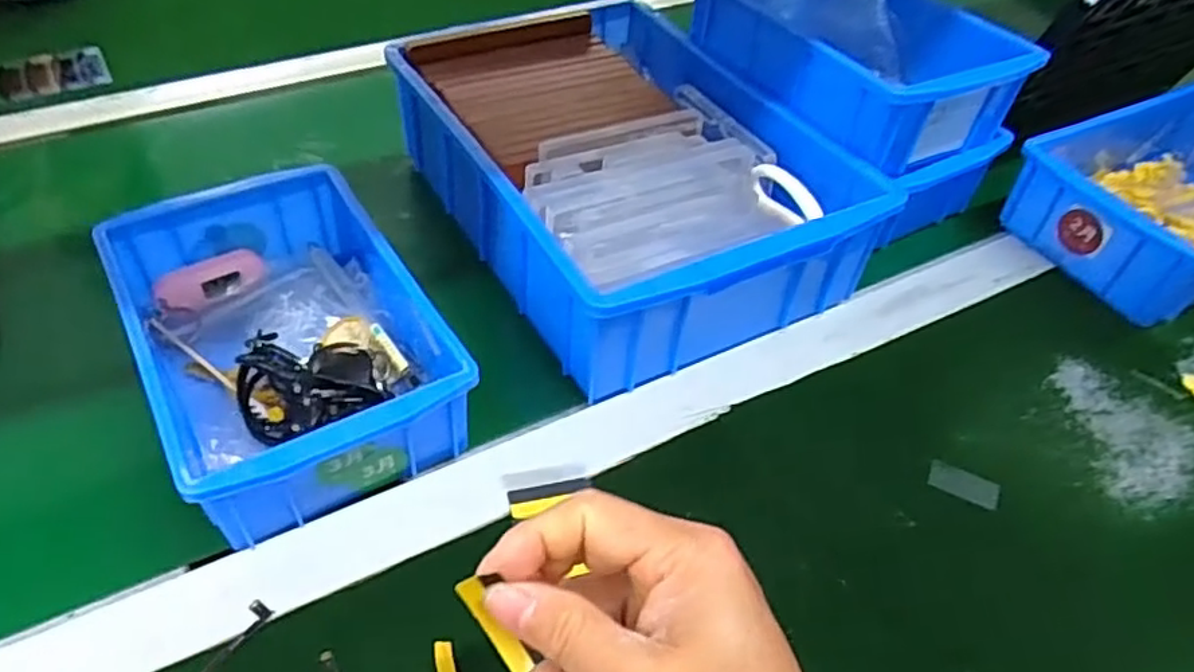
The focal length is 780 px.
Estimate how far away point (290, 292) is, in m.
0.378
